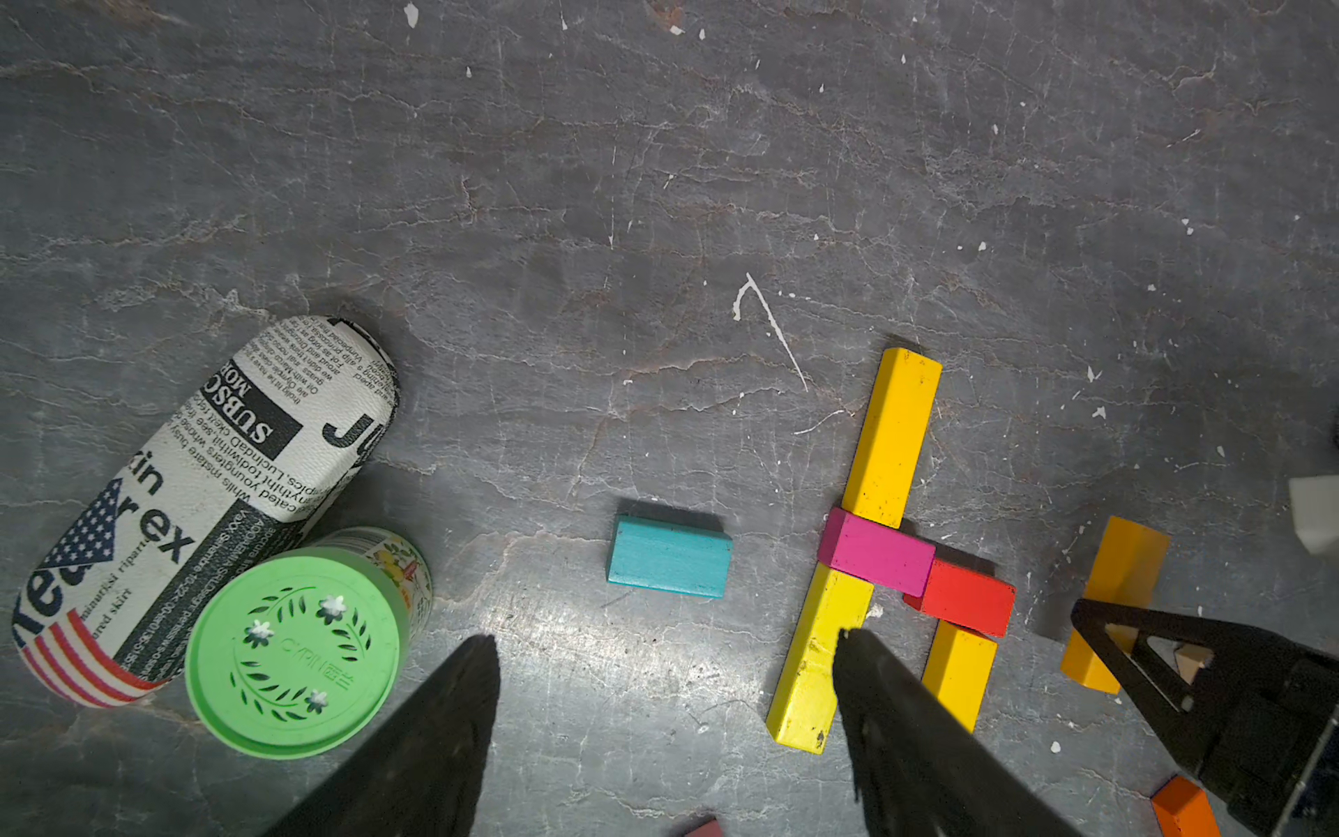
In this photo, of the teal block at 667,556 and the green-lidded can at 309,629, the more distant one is the teal block.
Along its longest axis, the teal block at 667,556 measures 5.9 cm.
